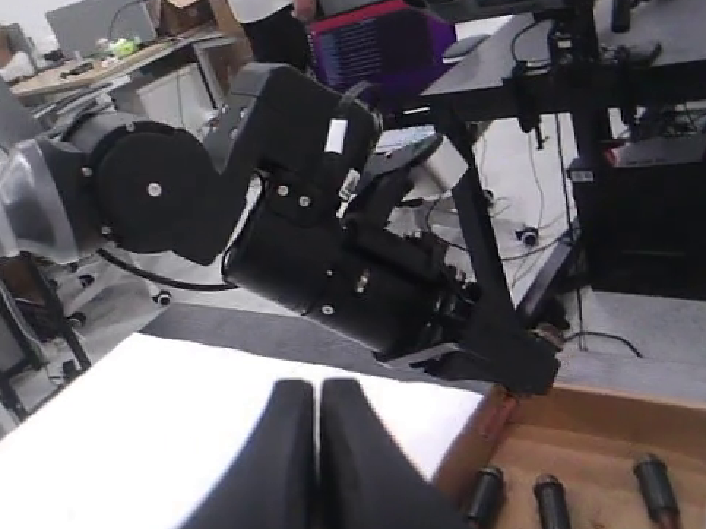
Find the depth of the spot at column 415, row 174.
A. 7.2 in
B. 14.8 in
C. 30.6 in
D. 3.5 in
B
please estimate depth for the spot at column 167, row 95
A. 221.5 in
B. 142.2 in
B
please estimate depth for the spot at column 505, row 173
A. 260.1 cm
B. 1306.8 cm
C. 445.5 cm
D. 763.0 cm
A
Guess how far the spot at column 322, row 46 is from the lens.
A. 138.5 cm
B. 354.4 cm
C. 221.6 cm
C
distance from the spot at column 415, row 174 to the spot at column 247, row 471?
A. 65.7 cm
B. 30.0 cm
B
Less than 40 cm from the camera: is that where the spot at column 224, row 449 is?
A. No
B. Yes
A
